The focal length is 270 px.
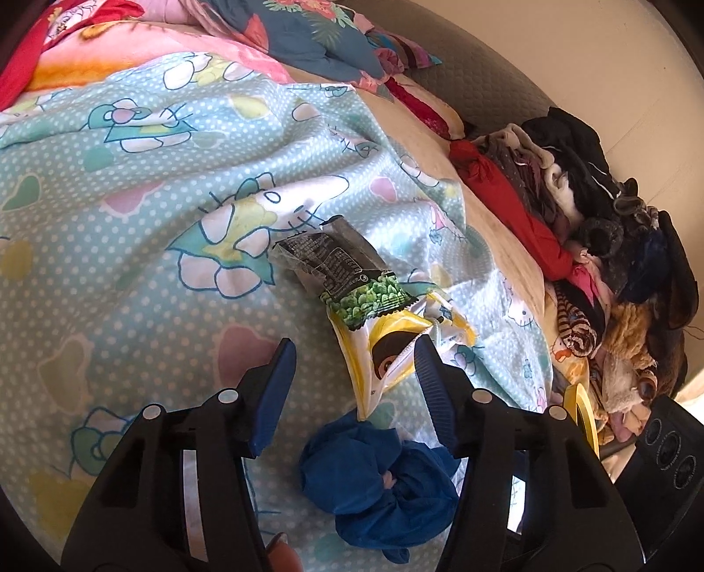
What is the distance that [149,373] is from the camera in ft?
0.26

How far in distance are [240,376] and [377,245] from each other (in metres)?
0.13

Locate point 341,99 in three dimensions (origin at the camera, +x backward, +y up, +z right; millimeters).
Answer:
(-301, 240, -13)

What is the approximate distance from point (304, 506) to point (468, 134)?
1.48 meters

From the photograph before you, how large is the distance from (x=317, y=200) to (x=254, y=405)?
13.2 cm

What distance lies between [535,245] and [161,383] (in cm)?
83.8

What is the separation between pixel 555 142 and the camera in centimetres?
70.4

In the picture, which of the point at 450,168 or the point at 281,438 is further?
the point at 450,168

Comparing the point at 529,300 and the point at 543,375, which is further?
the point at 529,300

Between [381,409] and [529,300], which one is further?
[529,300]

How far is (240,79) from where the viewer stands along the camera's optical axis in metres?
0.18

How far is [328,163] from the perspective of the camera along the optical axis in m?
0.20

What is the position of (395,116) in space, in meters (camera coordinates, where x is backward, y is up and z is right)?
(-0.665, 0.467, 0.124)

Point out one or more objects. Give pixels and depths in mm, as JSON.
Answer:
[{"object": "crumpled dark blue fabric scrunchie", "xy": [379, 480], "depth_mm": 86}]

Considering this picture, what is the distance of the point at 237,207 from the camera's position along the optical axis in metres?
0.12

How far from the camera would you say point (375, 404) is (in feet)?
0.37

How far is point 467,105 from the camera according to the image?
42.89 inches

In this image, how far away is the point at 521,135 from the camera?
687mm
